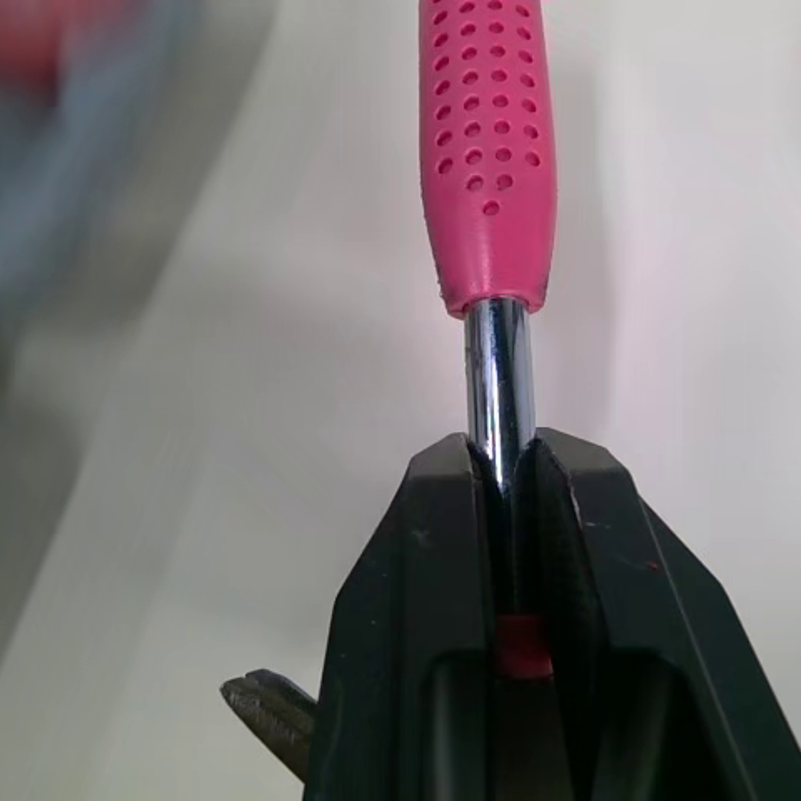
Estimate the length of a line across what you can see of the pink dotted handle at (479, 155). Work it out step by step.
Physical span: about 2.2 cm
Opposite edges: (422, 159), (553, 151)
Span in the image = sqrt((553 - 422)^2 + (159 - 151)^2) = 131 px
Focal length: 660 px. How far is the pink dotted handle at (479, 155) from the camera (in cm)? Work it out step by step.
Distance from the camera = focal length * physical span / span in the image = 660 * 2.2 / 131 = 11.1 cm
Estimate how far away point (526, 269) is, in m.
0.102
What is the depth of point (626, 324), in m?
0.137
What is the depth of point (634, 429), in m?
0.129
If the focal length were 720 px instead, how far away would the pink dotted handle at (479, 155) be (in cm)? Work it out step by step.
Distance from the camera = focal length * physical span / span in the image = 720 * 2.2 / 131 = 12.1 cm
